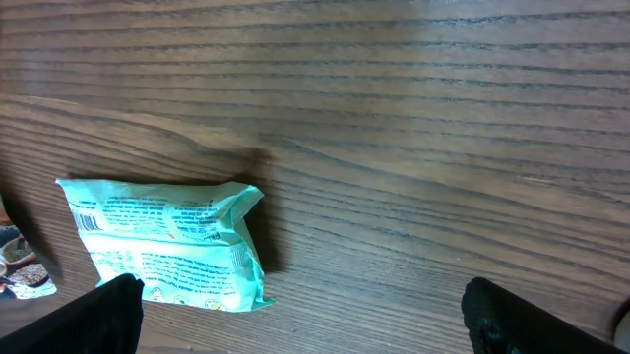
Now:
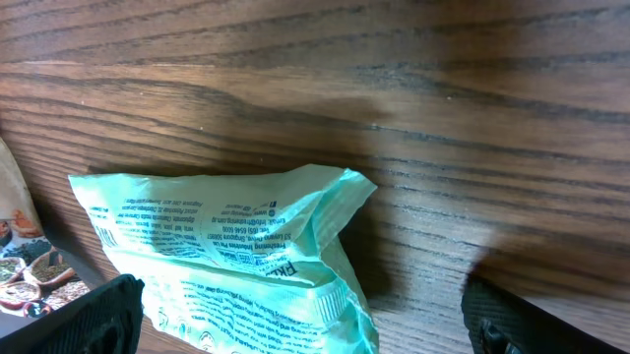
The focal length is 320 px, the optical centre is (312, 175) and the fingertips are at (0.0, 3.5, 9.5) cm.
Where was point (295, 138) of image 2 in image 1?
[225, 166]
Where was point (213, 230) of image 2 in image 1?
[175, 214]
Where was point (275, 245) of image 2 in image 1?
[210, 222]
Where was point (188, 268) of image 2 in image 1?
[148, 243]
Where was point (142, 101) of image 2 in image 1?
[125, 134]
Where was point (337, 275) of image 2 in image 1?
[242, 239]
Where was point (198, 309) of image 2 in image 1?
[151, 272]
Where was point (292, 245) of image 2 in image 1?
[219, 222]
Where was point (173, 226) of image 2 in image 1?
[148, 212]
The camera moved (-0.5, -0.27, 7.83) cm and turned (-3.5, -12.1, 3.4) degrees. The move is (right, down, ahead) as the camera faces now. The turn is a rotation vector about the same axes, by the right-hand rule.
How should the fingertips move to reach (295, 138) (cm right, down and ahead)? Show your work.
Match in image 1: (225, 166)
Lens distortion: small
With the camera's turn undone = (225, 166) rotated by (3.5, 12.1, -3.4) degrees = (294, 150)
Disparity in y = 150 - 138 = 12 px
Pixels from centre = 150 - 175 = -25 px
Depth = (focal length × move down - pixels from centre × move ahead) / disparity = (320 × (-0.27) - (-25) × 7.83) / 12 = (-86.4 - (-195.75)) / 12 = 109.35 / 12 = 9.1 cm
Right of the camera = (x - centre x) × depth / focal length = (295 - 312) × 9.1 / 320 = -0.5 cm
Down from the camera = (y - centre y) × depth / focal length = (138 - 175) × 9.1 / 320 = -1.1 cm
Offset = (right, down, depth) - fingertips = (-0.5, -1.1, 9.1) - (0.0, 3.5, 9.5) = (-0.5, -4.6, -0.4) cm
Would closing now pinch that exact spot? no
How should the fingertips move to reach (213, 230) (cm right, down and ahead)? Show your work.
Match in image 1: (175, 214)
Lens distortion: small
With the camera's turn undone = (175, 214) rotated by (3.5, 12.1, -3.4) degrees = (252, 198)
Disparity in x = 252 - 213 = 39 px
Pixels from centre = 252 - 312 = -60 px
Depth = (focal length × move right - pixels from centre × move ahead) / disparity = (320 × (-0.5) - (-60) × 7.83) / 39 = (-160 - (-469.8)) / 39 = 309.8 / 39 = 7.9 cm
Right of the camera = (x - centre x) × depth / focal length = (213 - 312) × 7.9 / 320 = -2.4 cm
Down from the camera = (y - centre y) × depth / focal length = (230 - 175) × 7.9 / 320 = 1.4 cm
Offset = (right, down, depth) - fingertips = (-2.4, 1.4, 7.9) - (0.0, 3.5, 9.5) = (-2.4, -2.1, -1.6) cm
Would closing now pinch that exact spot? no
